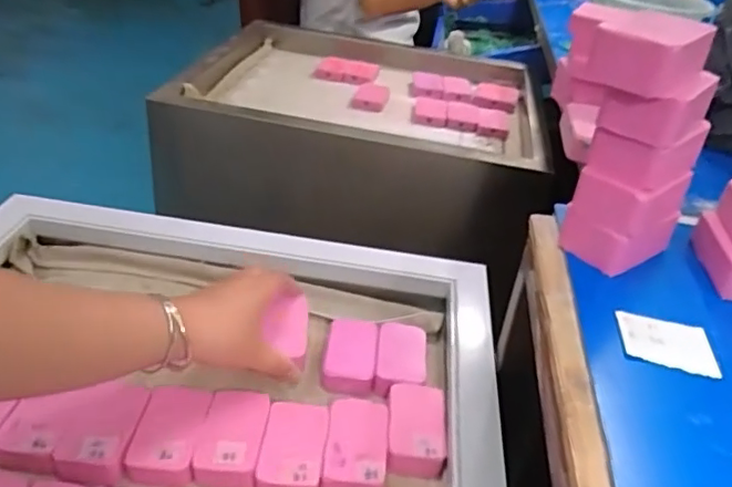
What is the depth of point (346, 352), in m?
0.549
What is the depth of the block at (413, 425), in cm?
49.6
